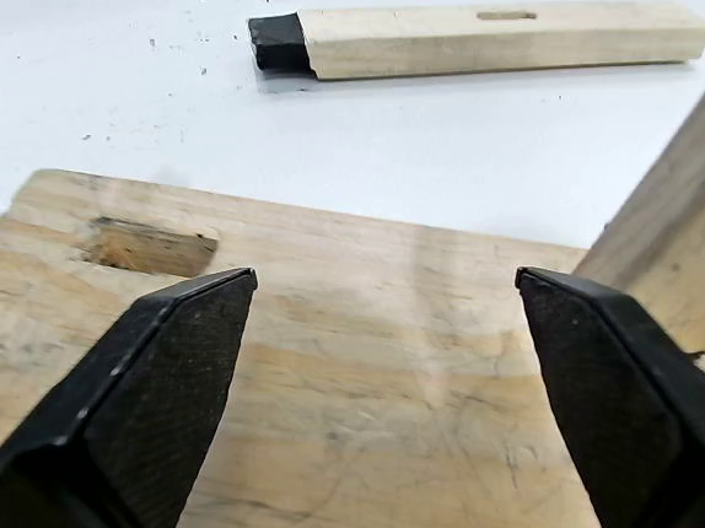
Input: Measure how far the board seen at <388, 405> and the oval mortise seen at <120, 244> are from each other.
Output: 10.9 centimetres.
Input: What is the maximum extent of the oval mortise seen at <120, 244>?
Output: 4.3 centimetres.
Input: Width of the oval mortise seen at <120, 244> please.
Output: 1.7 centimetres.
